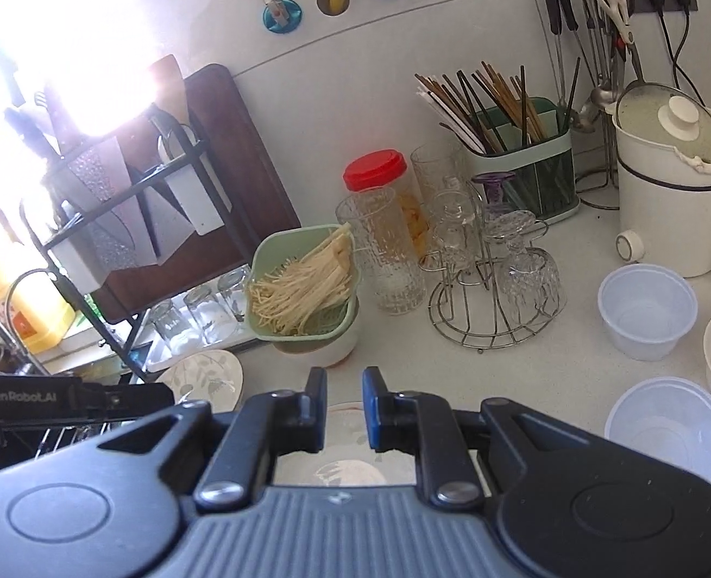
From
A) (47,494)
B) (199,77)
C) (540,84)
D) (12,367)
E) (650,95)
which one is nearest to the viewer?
(47,494)

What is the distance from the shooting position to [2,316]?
0.689m

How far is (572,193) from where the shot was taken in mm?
547

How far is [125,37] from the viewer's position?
1.478 ft

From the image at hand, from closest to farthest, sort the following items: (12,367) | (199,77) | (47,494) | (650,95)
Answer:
(47,494) → (650,95) → (199,77) → (12,367)

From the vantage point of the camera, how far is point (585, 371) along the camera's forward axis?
0.362m

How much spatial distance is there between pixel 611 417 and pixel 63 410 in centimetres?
36.8

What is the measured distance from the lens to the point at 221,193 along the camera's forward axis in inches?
18.72

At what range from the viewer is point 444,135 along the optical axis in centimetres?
57.7

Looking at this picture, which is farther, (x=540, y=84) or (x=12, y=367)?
(x=12, y=367)

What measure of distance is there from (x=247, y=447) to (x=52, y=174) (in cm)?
52.4

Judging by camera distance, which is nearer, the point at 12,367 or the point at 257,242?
the point at 257,242

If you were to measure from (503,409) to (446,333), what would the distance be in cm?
39.9

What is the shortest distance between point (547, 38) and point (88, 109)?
67.8 centimetres

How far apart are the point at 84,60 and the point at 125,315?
0.445m

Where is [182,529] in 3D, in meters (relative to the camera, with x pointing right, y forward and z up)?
(-0.024, 0.046, -0.034)

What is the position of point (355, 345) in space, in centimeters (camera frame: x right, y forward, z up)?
(0.0, 47.9, -6.8)

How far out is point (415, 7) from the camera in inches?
18.48

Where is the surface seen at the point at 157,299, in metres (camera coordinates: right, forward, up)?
(-0.334, 0.621, -0.019)

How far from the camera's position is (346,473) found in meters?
0.364

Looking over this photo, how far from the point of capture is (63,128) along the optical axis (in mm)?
368

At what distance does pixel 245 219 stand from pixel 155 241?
0.438ft

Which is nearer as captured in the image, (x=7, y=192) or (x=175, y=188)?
(x=175, y=188)
